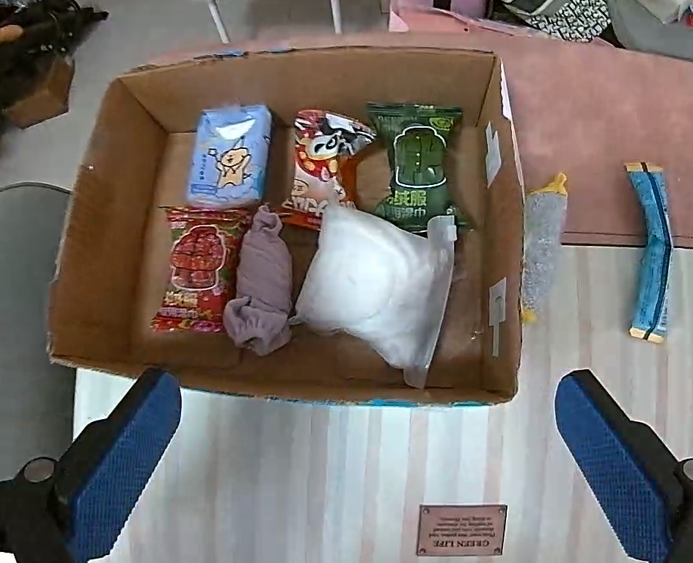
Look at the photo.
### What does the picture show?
An open cardboard box holding several small packets and soft items sits on a table in front of two gripper fingers.

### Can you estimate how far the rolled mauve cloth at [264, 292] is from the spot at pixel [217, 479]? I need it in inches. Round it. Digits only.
7

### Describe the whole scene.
A large cardboard box on a striped table holds colourful packets, a rolled mauve cloth and a white pouch. To its right lie a grey item with yellow ends and a slim blue packet. Two black gripper fingers with blue pads reach in from the lower corners, and assorted items are visible in the background.

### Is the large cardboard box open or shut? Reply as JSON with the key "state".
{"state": "open"}

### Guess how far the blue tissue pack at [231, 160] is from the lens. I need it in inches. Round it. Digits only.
14

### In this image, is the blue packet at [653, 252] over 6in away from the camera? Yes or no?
yes

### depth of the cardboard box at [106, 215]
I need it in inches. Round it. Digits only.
13

